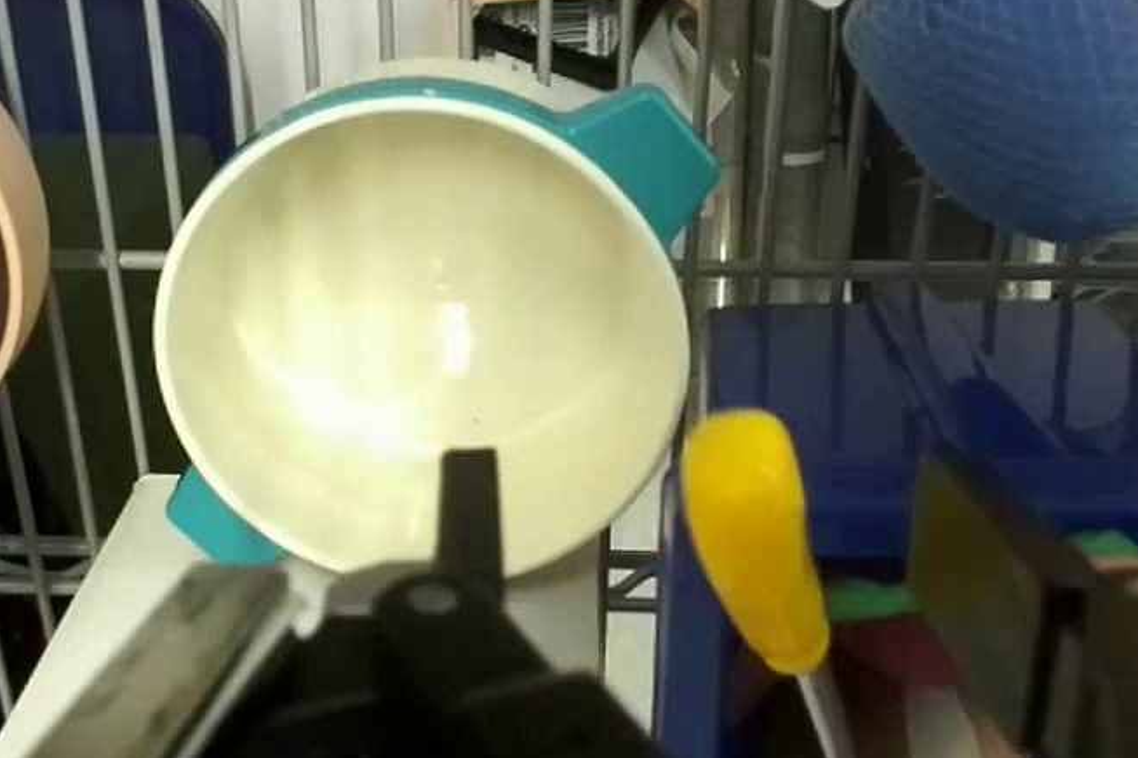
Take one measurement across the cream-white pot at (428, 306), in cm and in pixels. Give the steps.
Physical size: about 12.4 cm
Edge pixels: (155, 307), (689, 343)
Apparent size = sqrt((689 - 155)^2 + (343 - 307)^2) = 535 px
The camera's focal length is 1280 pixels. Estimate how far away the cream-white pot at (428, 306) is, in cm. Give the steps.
Depth = focal length * physical size / apparent size = 1280 * 12.4 / 535 = 29.7 cm
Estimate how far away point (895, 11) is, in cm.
27.1
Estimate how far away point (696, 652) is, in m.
0.250
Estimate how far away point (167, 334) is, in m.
0.299
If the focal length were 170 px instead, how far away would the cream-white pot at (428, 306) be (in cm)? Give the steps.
Depth = focal length * physical size / apparent size = 170 * 12.4 / 535 = 3.9 cm
